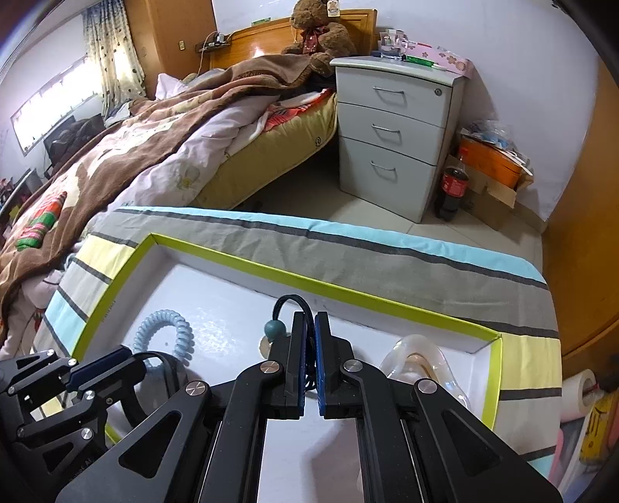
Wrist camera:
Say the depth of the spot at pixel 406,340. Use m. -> 0.102
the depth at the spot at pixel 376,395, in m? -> 0.063
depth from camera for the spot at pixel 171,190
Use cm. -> 44.9
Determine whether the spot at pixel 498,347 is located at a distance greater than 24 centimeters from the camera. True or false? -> False
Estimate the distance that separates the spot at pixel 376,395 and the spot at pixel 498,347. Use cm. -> 9.5
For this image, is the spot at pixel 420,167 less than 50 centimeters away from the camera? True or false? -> False
